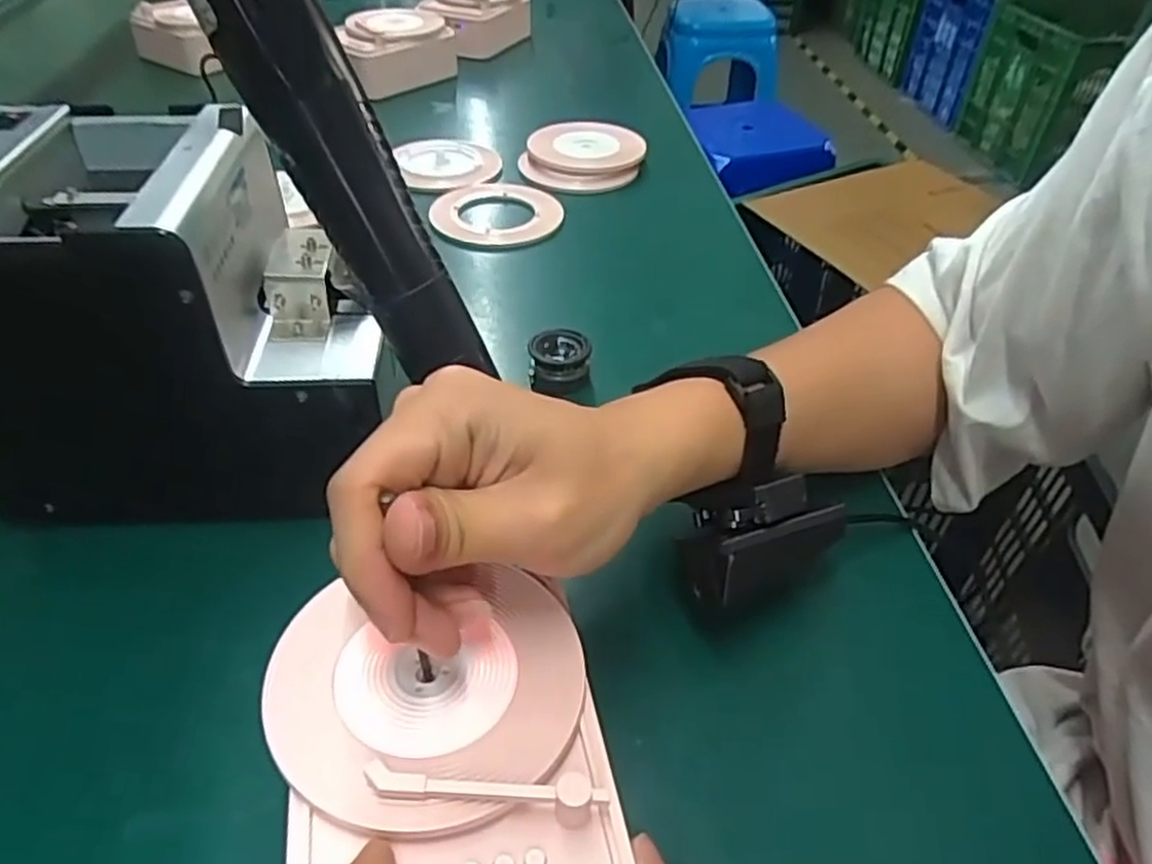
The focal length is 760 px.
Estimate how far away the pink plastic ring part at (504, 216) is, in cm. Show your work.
Endpoints: (431, 226), (563, 206)
Real size ≈ 10.5 cm
Apparent size = √((563 − 431)² + (226 − 206)²) = 134 px
Distance = focal length × real size ÷ apparent size = 760 × 10.5 ÷ 134 = 59.6 cm
